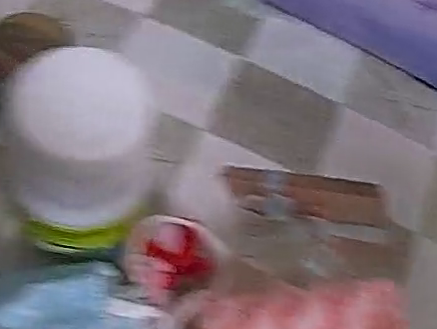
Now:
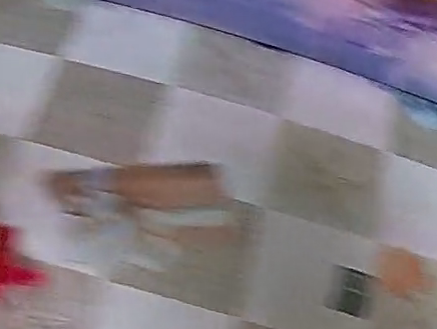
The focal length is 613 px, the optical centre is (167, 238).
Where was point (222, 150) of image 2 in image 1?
[386, 174]
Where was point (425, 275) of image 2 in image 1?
out of view
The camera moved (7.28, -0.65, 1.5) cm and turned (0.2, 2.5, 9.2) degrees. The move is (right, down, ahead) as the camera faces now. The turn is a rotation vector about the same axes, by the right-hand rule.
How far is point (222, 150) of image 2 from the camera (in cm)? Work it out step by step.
In image 1: (386, 174)
Lens distortion: too large to triangulate
Depth by eye ~ 32.6 cm
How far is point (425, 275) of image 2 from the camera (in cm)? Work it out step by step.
In image 1: out of view, so can't triangulate
Depth by eye ~ 30.7 cm
